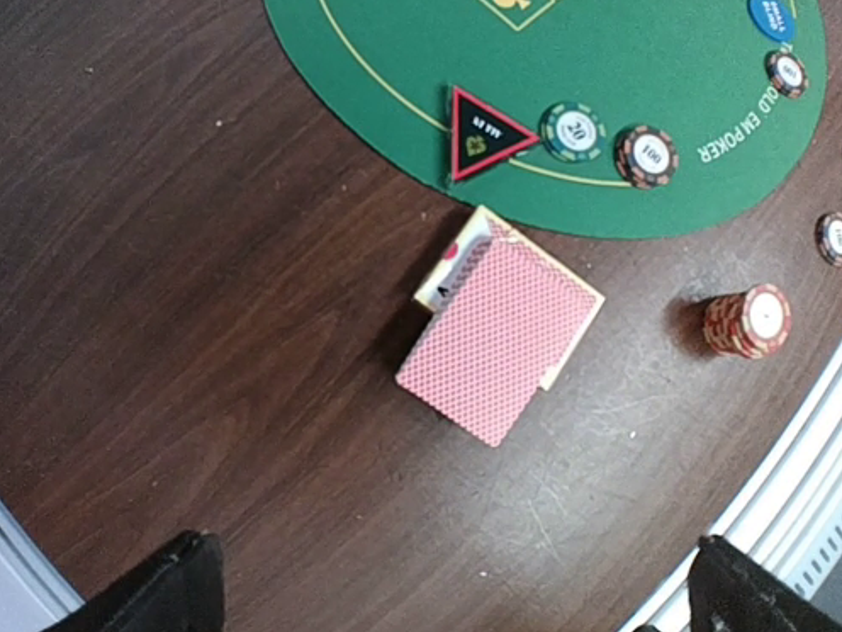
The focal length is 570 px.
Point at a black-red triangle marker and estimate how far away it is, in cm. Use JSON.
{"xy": [486, 135], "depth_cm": 33.5}
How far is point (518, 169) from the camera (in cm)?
34.6
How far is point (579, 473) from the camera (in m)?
0.327
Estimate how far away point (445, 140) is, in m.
0.342
